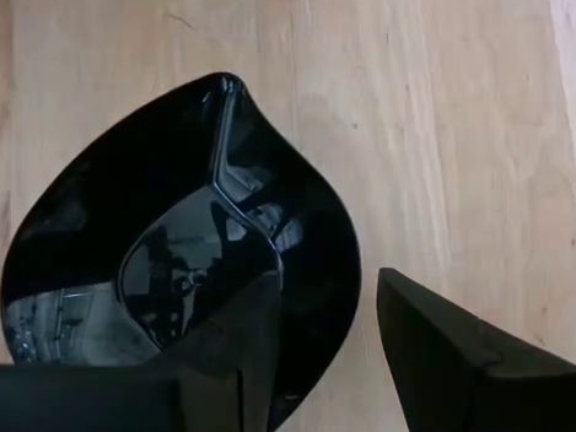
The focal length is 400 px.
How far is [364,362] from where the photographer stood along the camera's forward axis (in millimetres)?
124

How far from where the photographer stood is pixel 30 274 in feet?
0.354

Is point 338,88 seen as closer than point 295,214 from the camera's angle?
No

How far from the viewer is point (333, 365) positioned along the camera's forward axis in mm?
124

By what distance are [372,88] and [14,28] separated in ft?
0.408

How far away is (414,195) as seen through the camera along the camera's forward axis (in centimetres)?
13.2

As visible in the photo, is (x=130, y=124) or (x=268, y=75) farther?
(x=268, y=75)

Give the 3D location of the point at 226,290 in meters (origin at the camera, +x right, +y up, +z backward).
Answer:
(-0.017, -0.021, -0.109)

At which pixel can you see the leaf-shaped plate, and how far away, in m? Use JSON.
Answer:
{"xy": [187, 259], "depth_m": 0.110}

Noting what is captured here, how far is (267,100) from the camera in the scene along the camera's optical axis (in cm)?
13.4

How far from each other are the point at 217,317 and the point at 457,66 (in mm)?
121

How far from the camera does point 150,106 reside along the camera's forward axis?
11.7 centimetres

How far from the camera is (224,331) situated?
69mm

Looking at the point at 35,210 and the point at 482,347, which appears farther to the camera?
the point at 35,210

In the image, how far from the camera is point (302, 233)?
0.114 metres

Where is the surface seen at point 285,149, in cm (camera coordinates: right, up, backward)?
(-0.1, 2.0, -11.8)

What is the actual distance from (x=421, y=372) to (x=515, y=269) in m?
0.074

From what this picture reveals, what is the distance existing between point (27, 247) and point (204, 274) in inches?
1.97
